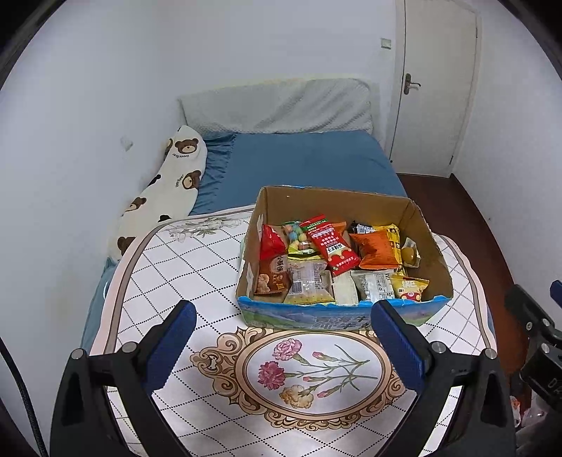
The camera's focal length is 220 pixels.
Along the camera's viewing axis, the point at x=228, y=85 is 128 centimetres out.
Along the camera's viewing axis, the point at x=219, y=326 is 32 centimetres out.
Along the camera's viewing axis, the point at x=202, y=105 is 135 centimetres out.
